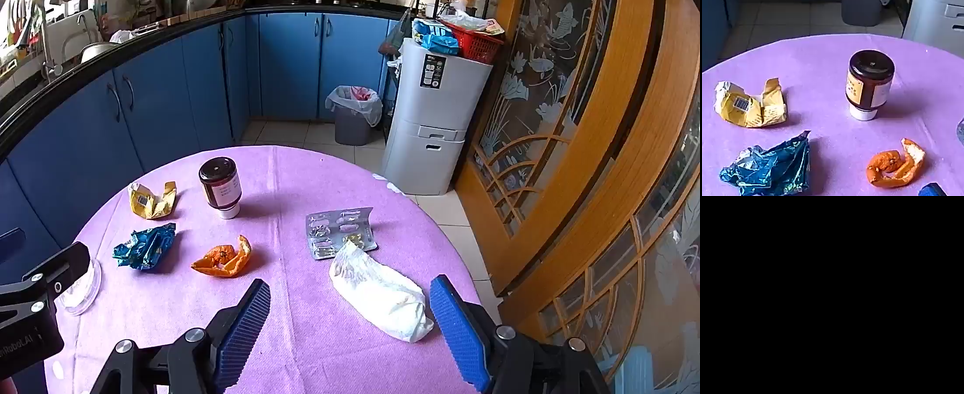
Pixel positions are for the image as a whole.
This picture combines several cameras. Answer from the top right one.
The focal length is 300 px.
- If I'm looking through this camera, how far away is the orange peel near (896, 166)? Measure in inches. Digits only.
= 10.4
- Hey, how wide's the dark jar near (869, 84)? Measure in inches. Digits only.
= 1.7
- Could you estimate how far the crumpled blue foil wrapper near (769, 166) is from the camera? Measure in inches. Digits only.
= 9.7
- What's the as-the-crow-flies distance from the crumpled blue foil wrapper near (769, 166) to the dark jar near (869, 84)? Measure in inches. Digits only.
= 4.5
